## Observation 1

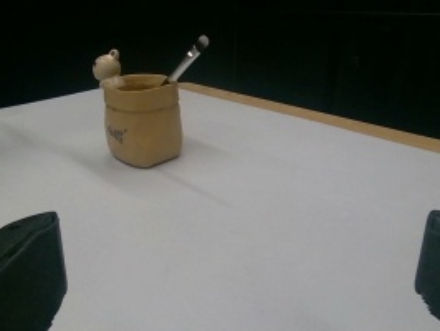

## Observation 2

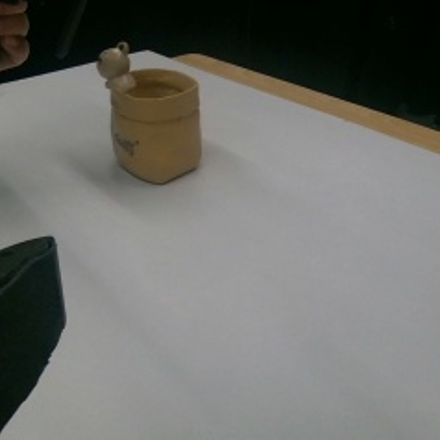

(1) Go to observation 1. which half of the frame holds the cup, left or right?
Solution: left
